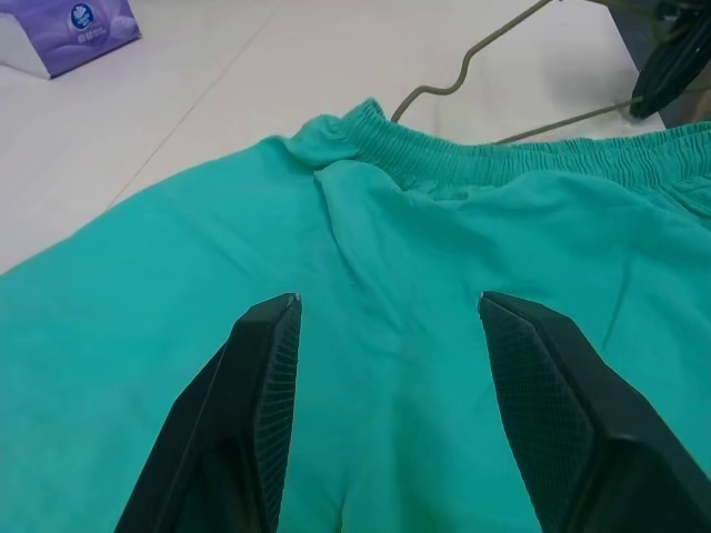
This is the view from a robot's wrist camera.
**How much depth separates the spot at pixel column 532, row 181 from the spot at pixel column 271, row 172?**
Something like 59 millimetres.

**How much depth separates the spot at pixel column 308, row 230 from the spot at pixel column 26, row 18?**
Something like 188 millimetres.

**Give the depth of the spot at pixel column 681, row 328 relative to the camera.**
It's 187 millimetres away.

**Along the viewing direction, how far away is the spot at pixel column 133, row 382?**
192 millimetres from the camera.

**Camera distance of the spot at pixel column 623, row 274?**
The spot at pixel column 623, row 274 sits about 204 millimetres away.

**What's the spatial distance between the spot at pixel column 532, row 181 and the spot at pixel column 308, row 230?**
Somewhere around 114 millimetres.

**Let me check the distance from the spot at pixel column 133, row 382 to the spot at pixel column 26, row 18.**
I get 437 millimetres.

